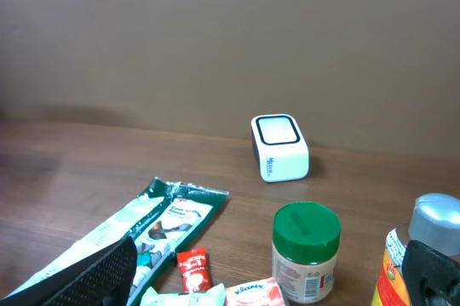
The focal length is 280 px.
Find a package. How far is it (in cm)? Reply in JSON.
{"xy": [256, 293], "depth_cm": 25.8}
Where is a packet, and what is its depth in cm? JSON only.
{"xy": [192, 259], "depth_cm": 31.9}
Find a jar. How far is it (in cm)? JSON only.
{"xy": [307, 224], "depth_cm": 26.7}
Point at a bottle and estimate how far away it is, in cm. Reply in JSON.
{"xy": [444, 220], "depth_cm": 17.0}
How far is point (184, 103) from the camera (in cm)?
67.6
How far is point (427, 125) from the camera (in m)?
0.556
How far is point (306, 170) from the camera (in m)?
0.504
